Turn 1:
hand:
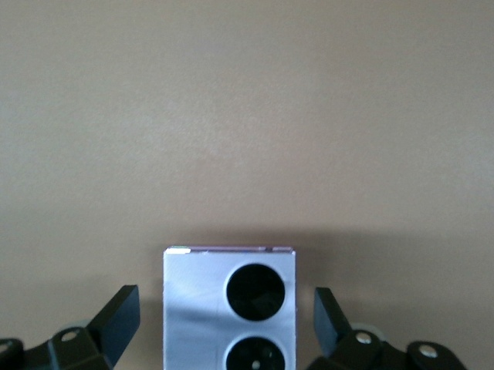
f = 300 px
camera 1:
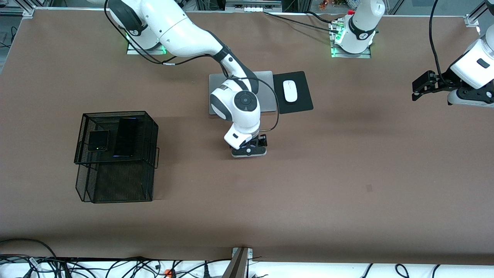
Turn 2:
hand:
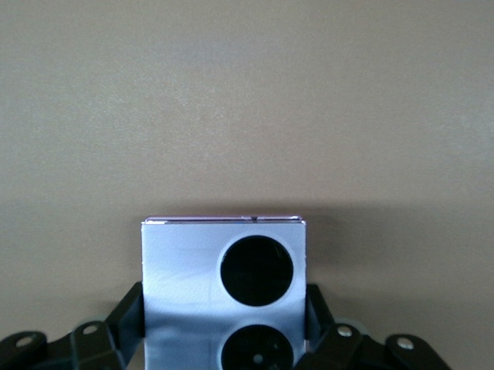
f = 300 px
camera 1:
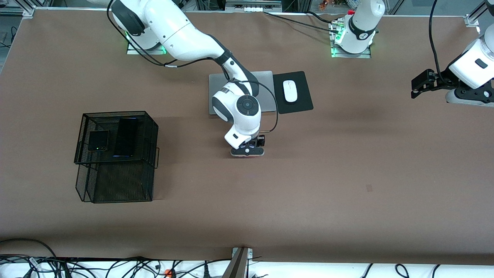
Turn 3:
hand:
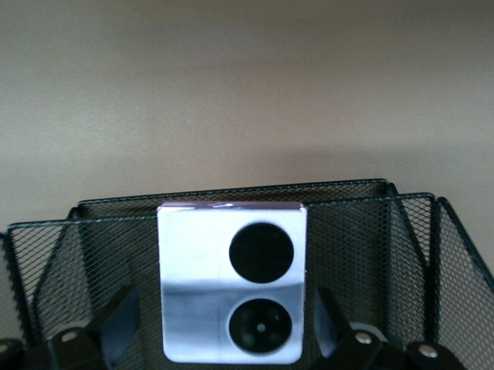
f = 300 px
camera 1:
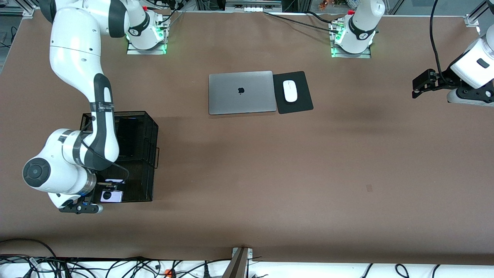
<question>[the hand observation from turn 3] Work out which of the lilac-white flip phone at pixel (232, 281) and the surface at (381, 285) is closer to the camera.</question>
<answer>The lilac-white flip phone at pixel (232, 281)</answer>
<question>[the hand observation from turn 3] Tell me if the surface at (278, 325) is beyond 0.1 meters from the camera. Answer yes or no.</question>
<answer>Yes</answer>
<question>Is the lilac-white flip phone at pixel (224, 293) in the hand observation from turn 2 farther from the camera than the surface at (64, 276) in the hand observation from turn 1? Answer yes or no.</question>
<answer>No</answer>
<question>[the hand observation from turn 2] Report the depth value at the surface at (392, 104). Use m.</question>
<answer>About 0.147 meters</answer>
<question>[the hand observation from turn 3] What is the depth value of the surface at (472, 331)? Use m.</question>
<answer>About 0.149 meters</answer>
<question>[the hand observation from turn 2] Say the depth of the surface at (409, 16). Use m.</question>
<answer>About 0.146 meters</answer>
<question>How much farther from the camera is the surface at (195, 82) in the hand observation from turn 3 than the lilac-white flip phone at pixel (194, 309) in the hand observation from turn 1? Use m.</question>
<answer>0.071 meters</answer>
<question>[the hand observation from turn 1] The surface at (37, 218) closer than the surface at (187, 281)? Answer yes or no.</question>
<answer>No</answer>
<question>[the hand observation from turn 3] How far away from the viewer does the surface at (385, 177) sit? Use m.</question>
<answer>About 0.232 meters</answer>
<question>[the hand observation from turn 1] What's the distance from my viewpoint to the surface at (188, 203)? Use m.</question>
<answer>About 0.179 meters</answer>
